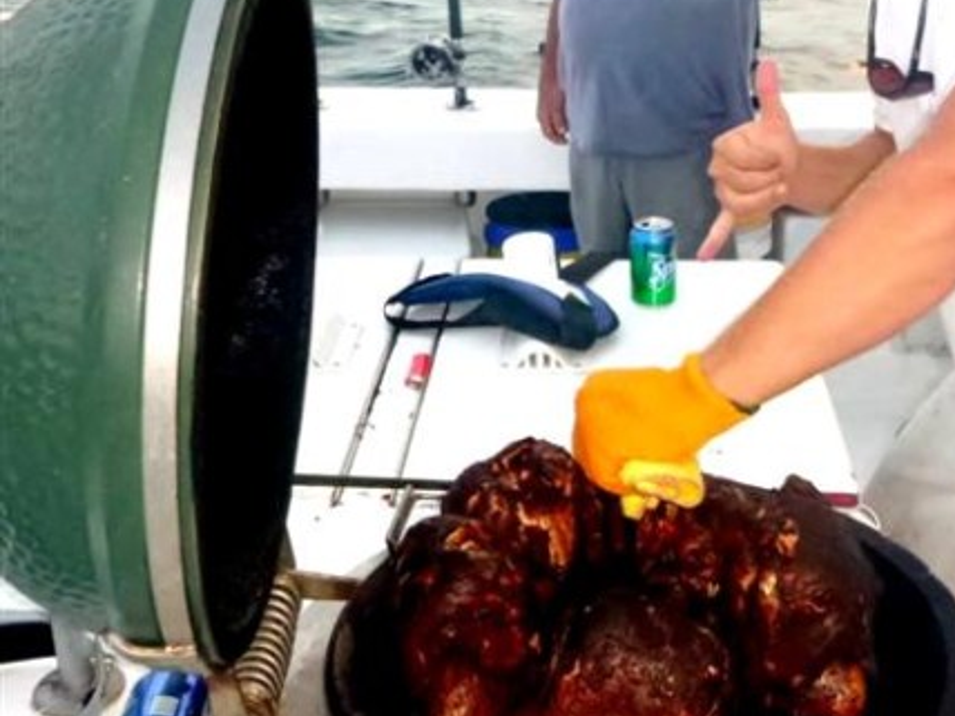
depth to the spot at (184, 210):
1.37 m
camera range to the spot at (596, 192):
3.77 m
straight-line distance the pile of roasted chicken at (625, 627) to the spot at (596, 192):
2.21 m
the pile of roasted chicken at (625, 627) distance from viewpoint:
1.61 m
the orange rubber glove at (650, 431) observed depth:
1.72 m
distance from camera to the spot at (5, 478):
1.42 m
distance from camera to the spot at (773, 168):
2.15 m
